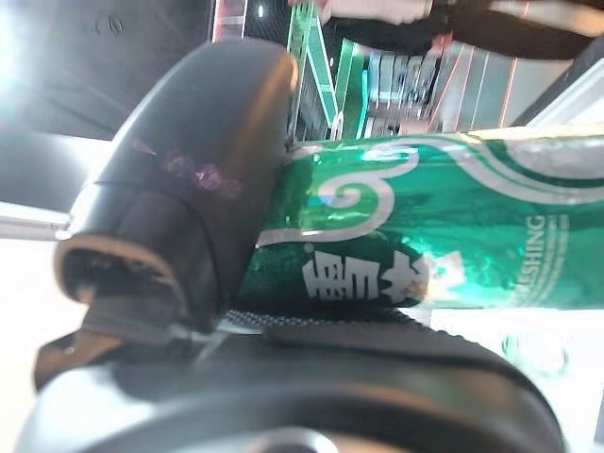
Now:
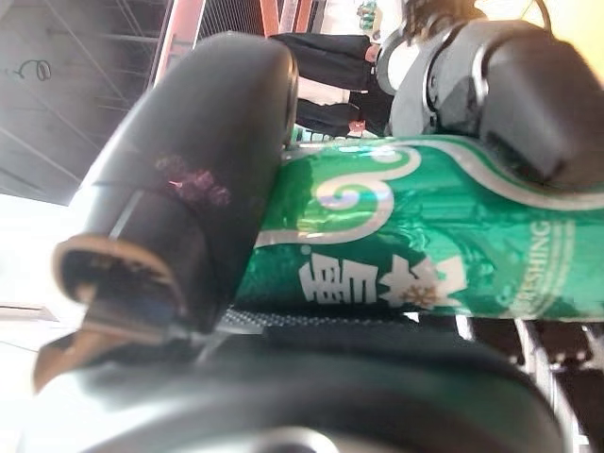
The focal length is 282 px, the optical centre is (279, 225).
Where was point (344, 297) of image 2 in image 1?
moved
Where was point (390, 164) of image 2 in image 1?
moved
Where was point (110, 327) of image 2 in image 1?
moved
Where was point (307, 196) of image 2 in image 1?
moved
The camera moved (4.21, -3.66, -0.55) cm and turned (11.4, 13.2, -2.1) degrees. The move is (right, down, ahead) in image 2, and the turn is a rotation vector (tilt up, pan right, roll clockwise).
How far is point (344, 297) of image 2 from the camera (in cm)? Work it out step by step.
Same point in image 1: it moved, so can't triangulate
Depth ≈ 6.7 cm
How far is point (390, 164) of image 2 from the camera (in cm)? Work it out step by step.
Same point in image 1: it moved, so can't triangulate
Depth ≈ 6.8 cm
